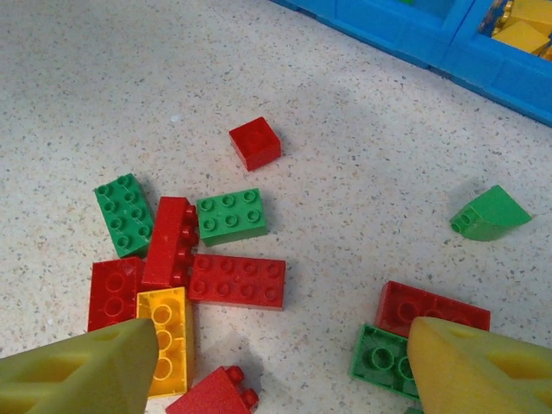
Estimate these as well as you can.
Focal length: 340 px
Q1. If the green lego seen at (493, 213) were removed, would the number of items to the left of the gripper, from the camera's view, go down?
A1. no

Q2. If you flipped this picture across its horizontal axis, on which side of the green lego seen at (493, 213) would the green brick seen at (127, 213) be: left or right?
A2. left

Q3. Which side of the green brick seen at (127, 213), right or left from the camera's view, is nearer to the red lego seen at (247, 282) for a hand to reach in?
A3. right

Q4. If the robot collected items in top-down order as shown in the photo, which of the green brick seen at (127, 213) or the red lego seen at (247, 282) would be collected earlier?
A4. the green brick

